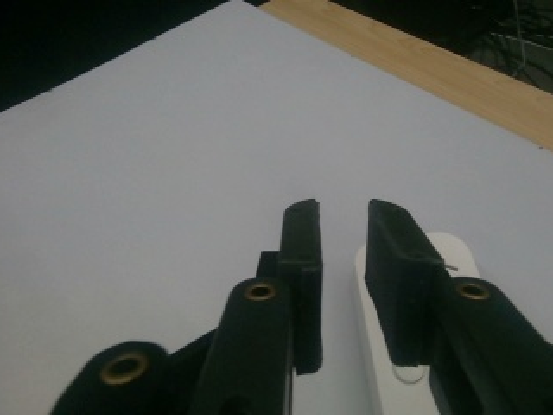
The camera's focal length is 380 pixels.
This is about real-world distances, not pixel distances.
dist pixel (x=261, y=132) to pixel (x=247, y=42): 14.6 cm
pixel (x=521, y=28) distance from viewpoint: 140.7 cm
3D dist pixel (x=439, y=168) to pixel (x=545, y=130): 10.4 cm
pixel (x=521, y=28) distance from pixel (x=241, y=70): 153.9 cm
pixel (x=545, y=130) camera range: 29.4 cm
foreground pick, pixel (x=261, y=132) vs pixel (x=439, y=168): Pixel (x=439, y=168)
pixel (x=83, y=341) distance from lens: 23.4 cm
